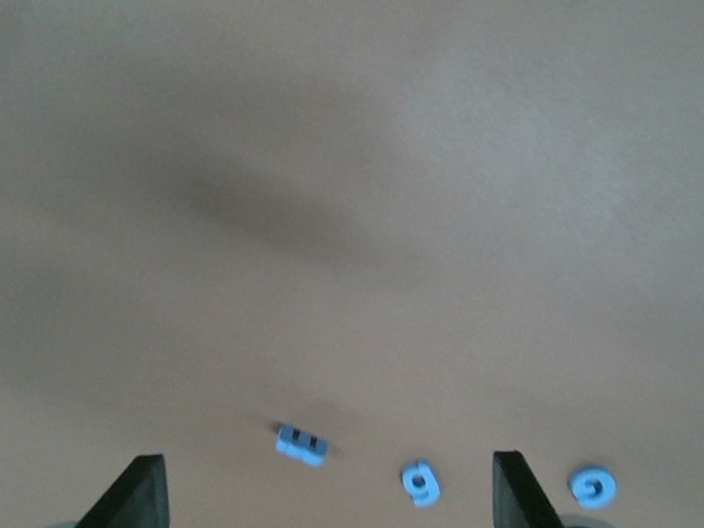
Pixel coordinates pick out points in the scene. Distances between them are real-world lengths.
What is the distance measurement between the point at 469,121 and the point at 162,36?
0.197 meters

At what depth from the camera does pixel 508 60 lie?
33.7 centimetres

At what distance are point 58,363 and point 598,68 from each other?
41.7 cm

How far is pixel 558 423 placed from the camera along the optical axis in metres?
0.401

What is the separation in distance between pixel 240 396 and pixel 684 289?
1.050ft

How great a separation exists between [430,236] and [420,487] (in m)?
0.191

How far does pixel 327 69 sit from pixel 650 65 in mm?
199

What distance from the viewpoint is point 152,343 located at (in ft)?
1.299

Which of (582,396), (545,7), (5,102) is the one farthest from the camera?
(582,396)

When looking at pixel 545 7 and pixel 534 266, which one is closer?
pixel 545 7

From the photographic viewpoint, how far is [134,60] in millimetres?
346

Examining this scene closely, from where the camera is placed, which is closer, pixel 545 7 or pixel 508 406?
pixel 545 7

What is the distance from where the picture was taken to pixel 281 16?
33.6 centimetres

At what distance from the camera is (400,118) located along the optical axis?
1.144 feet

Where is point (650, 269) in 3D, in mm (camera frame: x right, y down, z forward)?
(202, 3, 368)

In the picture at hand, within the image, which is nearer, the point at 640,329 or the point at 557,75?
the point at 557,75

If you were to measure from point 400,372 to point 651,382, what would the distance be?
0.180 meters

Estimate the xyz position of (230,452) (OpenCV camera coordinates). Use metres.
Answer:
(-0.091, 0.141, 0.417)

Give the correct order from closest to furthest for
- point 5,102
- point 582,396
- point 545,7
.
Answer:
point 545,7
point 5,102
point 582,396

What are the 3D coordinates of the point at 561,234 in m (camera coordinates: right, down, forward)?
(0.139, -0.020, 0.364)

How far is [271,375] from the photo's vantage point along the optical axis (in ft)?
1.309

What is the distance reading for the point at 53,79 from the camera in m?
0.351

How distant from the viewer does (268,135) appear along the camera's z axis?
0.355m
